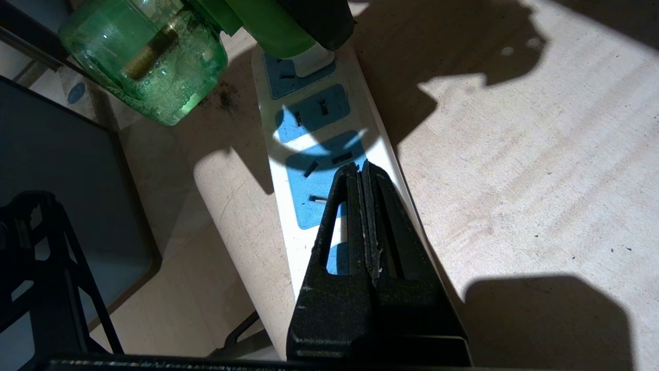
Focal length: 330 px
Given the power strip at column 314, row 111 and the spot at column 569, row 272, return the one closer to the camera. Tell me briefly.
Closer: the spot at column 569, row 272

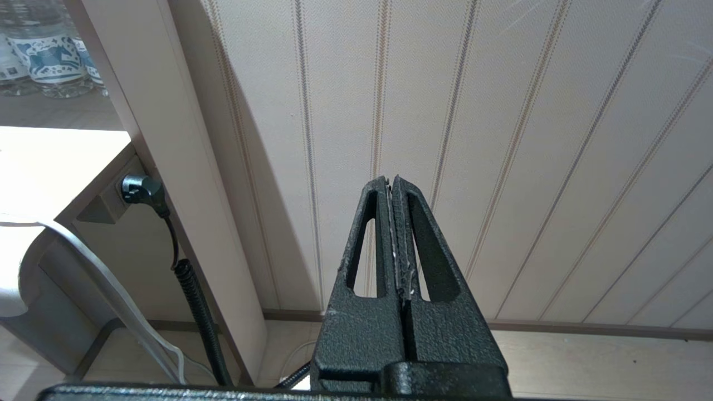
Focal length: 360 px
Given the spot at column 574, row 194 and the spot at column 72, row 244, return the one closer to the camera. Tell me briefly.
Closer: the spot at column 72, row 244

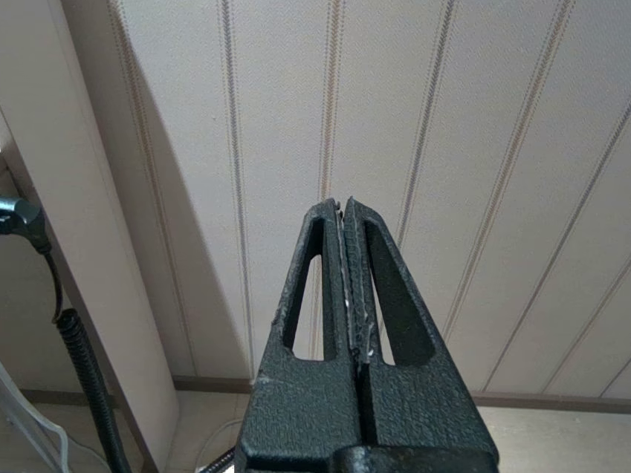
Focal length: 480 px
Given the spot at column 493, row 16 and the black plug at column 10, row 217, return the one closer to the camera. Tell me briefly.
Closer: the black plug at column 10, row 217

